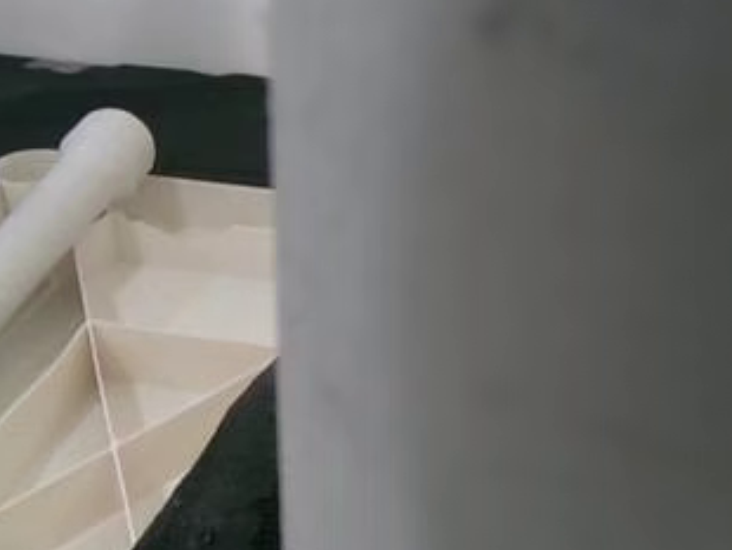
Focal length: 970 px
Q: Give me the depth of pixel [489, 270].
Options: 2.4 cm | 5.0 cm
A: 5.0 cm
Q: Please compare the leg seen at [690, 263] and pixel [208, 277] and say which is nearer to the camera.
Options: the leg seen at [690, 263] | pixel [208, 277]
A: the leg seen at [690, 263]
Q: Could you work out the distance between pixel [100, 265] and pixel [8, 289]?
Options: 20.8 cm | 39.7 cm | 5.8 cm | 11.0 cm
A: 5.8 cm
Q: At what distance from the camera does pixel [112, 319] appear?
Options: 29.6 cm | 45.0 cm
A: 45.0 cm
